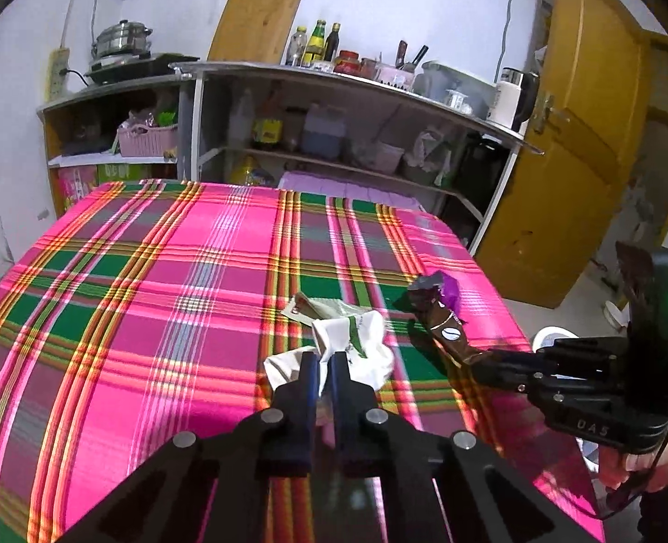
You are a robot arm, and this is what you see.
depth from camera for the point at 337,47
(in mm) Close to 876 mm.
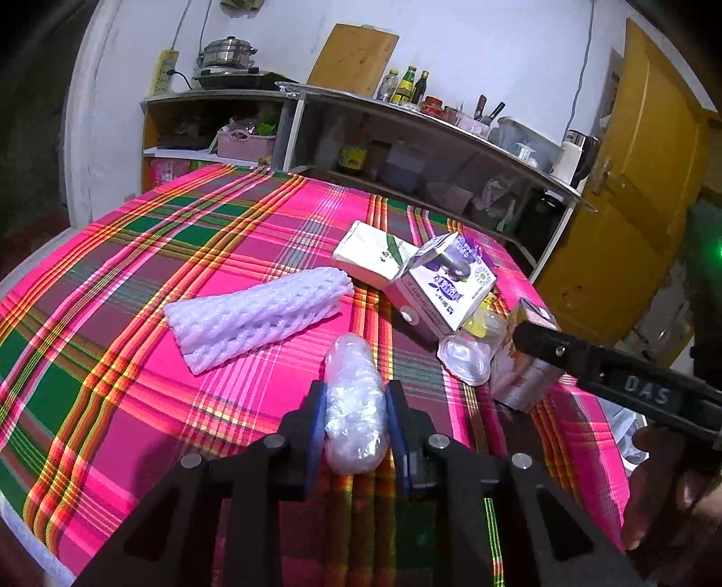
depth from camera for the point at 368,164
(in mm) Close to 1070 mm.
